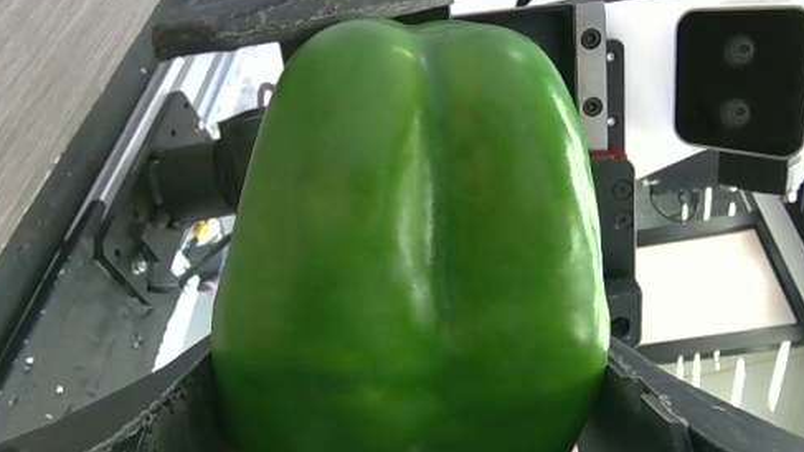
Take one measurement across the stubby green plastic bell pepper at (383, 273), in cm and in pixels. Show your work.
Real span: about 6.1 cm
Opposite edges: (223, 273), (601, 273)
Span in pixels = 601 - 223 = 378 px
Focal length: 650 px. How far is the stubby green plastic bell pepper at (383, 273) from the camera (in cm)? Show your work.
Depth = focal length * real span / span in pixels = 650 * 6.1 / 378 = 10.5 cm
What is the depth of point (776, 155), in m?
0.191
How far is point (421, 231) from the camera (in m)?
0.100
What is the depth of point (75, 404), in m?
0.402
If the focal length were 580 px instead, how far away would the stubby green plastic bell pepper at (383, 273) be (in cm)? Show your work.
Depth = focal length * real span / span in pixels = 580 * 6.1 / 378 = 9.4 cm
